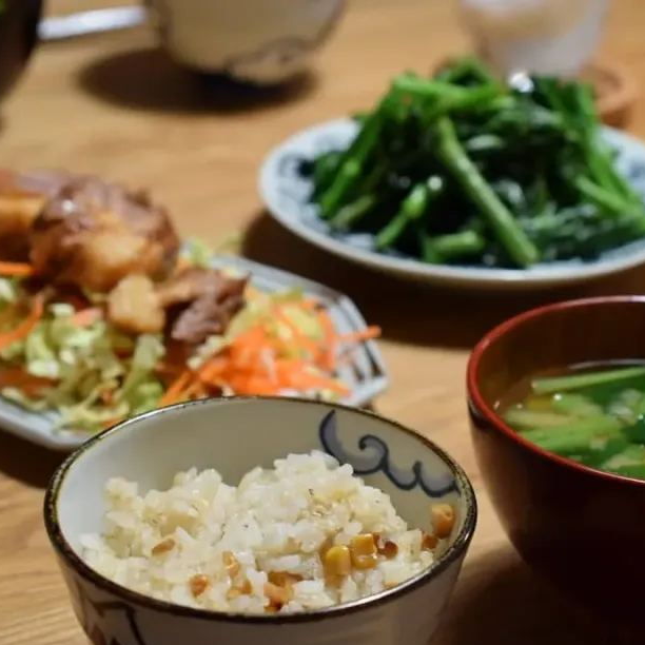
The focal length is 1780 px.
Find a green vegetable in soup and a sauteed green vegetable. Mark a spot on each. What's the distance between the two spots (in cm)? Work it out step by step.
Green vegetable in soup: pixel (588, 379), depth ≈ 57.8 cm
Sauteed green vegetable: pixel (481, 172), depth ≈ 79.0 cm
Difference in the image plane ≈ 8.9 cm
Depth difference = 79.0 − 57.8 = 21.2 cm
Straight-line distance = √(difference in the image plane² + depth difference²) = √(8.9² + 21.2²) = 23.0 cm
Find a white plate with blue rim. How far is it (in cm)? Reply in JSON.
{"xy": [359, 248], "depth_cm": 76.0}
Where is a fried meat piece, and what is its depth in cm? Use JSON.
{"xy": [101, 236], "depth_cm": 67.7}
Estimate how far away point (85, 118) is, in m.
0.970
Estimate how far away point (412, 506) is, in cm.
53.3
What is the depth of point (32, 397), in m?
0.651
